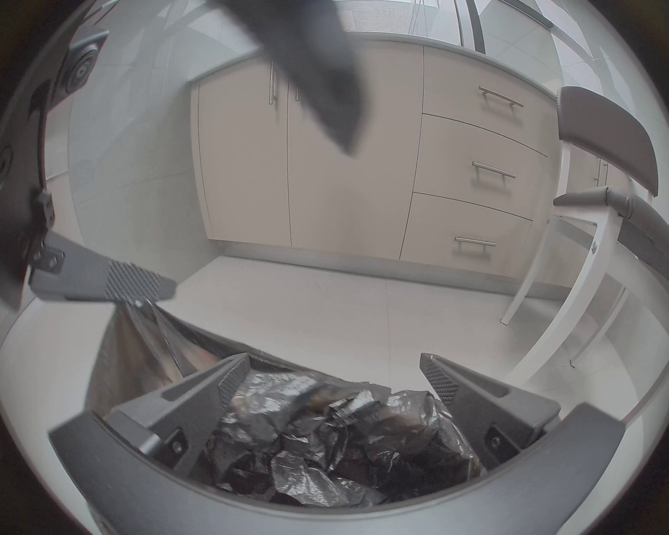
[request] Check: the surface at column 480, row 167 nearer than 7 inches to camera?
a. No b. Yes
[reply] a
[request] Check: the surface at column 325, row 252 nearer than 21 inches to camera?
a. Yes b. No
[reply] b
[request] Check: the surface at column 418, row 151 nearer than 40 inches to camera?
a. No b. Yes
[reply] b
